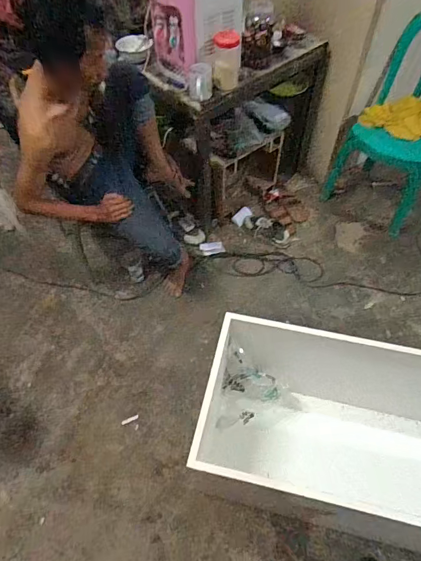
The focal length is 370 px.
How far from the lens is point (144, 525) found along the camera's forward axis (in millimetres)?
1197

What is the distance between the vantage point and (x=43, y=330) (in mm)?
1585

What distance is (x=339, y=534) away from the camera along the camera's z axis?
1.151 metres

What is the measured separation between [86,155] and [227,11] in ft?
2.219

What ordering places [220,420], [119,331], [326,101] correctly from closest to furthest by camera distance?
[220,420]
[119,331]
[326,101]

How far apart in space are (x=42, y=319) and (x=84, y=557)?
2.934ft

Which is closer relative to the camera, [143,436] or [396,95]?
[143,436]

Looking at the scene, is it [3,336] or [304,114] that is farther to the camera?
[304,114]

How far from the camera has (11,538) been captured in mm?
1168

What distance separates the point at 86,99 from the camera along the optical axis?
123.0cm

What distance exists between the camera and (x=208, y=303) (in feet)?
5.485

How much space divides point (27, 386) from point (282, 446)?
39.08 inches

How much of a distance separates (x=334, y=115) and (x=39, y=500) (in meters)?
1.954

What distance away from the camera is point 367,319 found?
1.624 m

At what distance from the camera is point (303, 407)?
1406 mm

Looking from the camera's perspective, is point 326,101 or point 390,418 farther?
point 326,101

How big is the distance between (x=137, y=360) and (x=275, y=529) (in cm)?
75.4

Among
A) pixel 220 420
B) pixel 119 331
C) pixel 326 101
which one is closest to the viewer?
pixel 220 420

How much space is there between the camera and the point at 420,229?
1810 millimetres

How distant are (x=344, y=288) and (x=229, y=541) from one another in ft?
3.619

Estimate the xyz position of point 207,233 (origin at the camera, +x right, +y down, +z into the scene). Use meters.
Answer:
(-0.016, -0.229, 1.837)

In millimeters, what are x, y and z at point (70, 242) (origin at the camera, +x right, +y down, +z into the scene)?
(-672, -183, 1794)

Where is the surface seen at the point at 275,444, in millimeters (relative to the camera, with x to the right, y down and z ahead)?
(235, 593, 1347)
